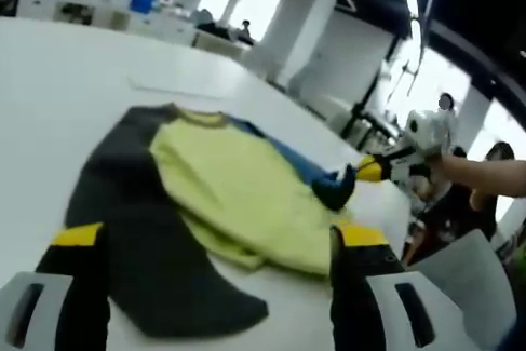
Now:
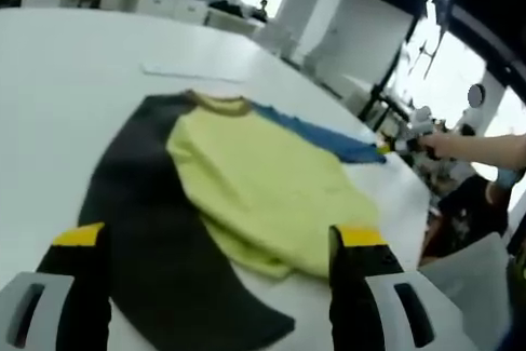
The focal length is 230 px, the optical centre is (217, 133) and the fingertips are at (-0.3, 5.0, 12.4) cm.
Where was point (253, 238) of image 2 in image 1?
[230, 232]
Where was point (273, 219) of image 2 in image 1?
[248, 217]
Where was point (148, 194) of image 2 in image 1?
[131, 191]
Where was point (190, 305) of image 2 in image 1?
[169, 287]
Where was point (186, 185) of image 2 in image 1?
[166, 184]
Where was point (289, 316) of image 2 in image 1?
[263, 301]
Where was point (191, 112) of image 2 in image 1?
[172, 123]
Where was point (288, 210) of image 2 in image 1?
[263, 210]
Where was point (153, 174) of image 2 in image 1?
[136, 174]
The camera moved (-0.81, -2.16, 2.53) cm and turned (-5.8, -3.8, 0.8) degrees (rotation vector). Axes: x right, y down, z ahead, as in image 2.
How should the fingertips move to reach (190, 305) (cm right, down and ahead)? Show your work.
Match in image 1: (169, 287)
Lens distortion: too large to triangulate
Depth ≈ 13.5 cm
Right of the camera ≈ -2.0 cm
Down from the camera ≈ 12.8 cm
Offset = (right, down, depth) - fingertips = (-2.0, 12.8, 13.5) - (-0.3, 5.0, 12.4) = (-1.7, 7.8, 1.1) cm
Would the fingertips close on that exact spot? no
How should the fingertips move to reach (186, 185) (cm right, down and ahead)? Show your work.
Match in image 1: (166, 184)
Lens distortion: small
Without the rotation = (166, 184) rotated by (5.8, 3.8, -0.8) degrees = (183, 160)
Disparity in y = 160 - 185 = -25 px
Pixels from centre = 160 - 133 = 27 px
Depth = (focal length · move down - pixels from centre · move ahead) / disparity = (230 · (-2.16) - 27 · 2.53) / (-25) = (-496.8 - 68.31) / (-25) = -565.11 / (-25) = 22.6 cm
Right of the camera = (x - centre x) · depth / focal length = (186 - 217) · 22.6 / 230 = -3.0 cm
Down from the camera = (y - centre y) · depth / focal length = (185 - 133) · 22.6 / 230 = 5.1 cm
Offset = (right, down, depth) - fingertips = (-3.0, 5.1, 22.6) - (-0.3, 5.0, 12.4) = (-2.7, 0.1, 10.2) cm
Would the fingertips close on that exact spot? no
